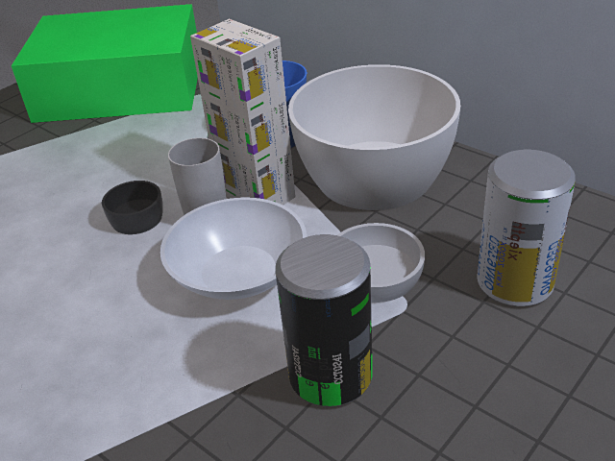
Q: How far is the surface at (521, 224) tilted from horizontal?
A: 90 deg.
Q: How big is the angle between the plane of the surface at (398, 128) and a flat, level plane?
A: 67 deg.
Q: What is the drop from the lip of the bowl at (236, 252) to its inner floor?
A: 3.5 centimeters.
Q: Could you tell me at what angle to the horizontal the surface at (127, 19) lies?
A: 0 deg.
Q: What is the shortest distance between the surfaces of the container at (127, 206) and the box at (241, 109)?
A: 6.0 centimeters.
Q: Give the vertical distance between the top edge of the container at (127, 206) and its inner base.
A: 2.1 centimeters.
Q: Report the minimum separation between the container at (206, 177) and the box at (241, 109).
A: 1.2 centimeters.
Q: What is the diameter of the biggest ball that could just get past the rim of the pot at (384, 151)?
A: 16.4 centimeters.
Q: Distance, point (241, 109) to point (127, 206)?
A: 18.2 centimeters.
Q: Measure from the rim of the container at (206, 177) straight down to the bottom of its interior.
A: 7.8 centimeters.
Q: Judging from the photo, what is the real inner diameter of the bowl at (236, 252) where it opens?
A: 12.4 centimeters.
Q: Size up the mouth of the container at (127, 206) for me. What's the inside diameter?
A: 5.4 centimeters.
